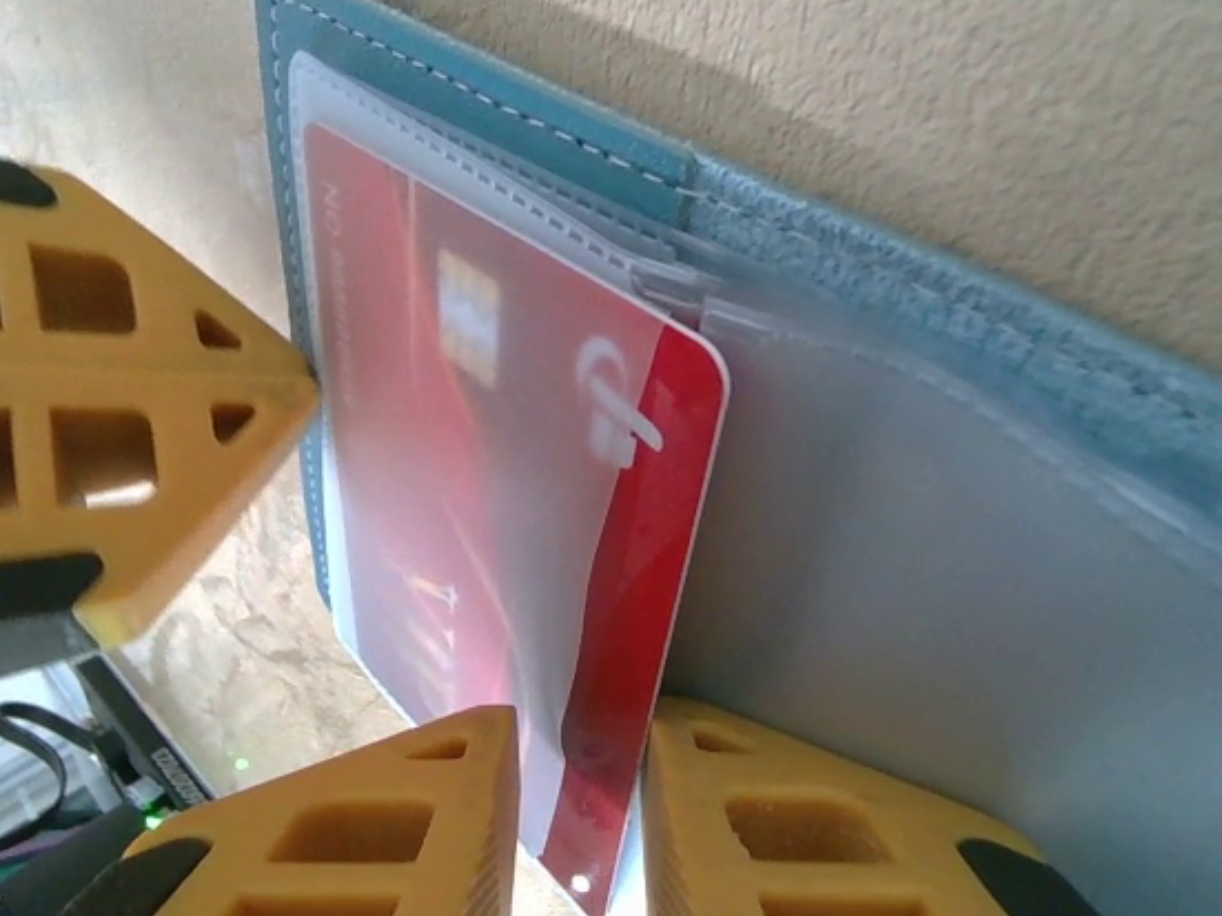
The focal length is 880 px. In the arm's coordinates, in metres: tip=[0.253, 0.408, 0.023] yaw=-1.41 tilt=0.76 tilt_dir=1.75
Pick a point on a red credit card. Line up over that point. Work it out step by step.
Red credit card: at (526, 418)
Where the gripper would land: (584, 740)
Error right in the picture: about -0.007 m
Error up in the picture: about 0.037 m
Picture right, in the arm's axes = (cos(yaw), sin(yaw)) = (cos(-1.41), sin(-1.41)) = (0.160, -0.987)
Picture up, in the arm's axes = (-sin(yaw), cos(yaw)) = (0.987, 0.160)
Move = error right * picture right + error up * picture up = -0.007 * (0.160, -0.987) + 0.037 * (0.987, 0.160) = (0.035, 0.013) m
Goal = tip + move = (0.253, 0.408) + (0.035, 0.013) = (0.288, 0.421) m
Length of the move = sqrt(0.035^2 + 0.013^2) = 0.037 m
Lined up already (within 0.02 m)? 0.037 >= 0.02, so no
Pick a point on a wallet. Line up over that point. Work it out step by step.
Wallet: at (990, 573)
Where the gripper would land: (584, 740)
Error right in the picture: about 0.033 m
Error up in the picture: about 0.036 m
Picture right, in the arm's axes = (cos(yaw), sin(yaw)) = (cos(-1.41), sin(-1.41)) = (0.160, -0.987)
Picture up, in the arm's axes = (-sin(yaw), cos(yaw)) = (0.987, 0.160)
Move = error right * picture right + error up * picture up = 0.033 * (0.160, -0.987) + 0.036 * (0.987, 0.160) = (0.041, -0.027) m
Goal = tip + move = (0.253, 0.408) + (0.041, -0.027) = (0.294, 0.381) m
Length of the move = sqrt(0.041^2 + (-0.027)^2) = 0.049 m
Lined up already (within 0.02 m)? 0.049 >= 0.02, so no
